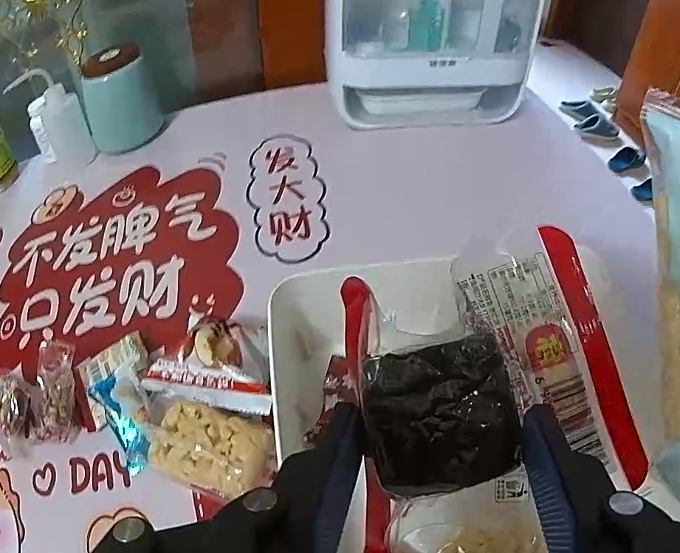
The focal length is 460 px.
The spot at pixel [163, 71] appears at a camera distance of 0.636m.
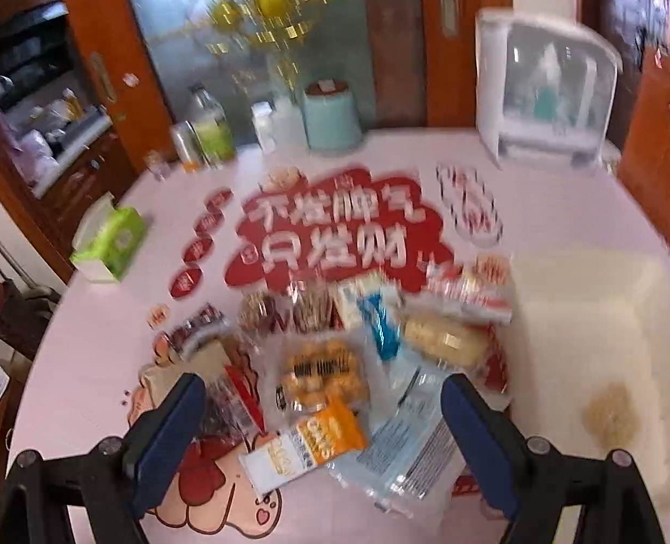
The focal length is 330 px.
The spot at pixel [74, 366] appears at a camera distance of 0.373m.
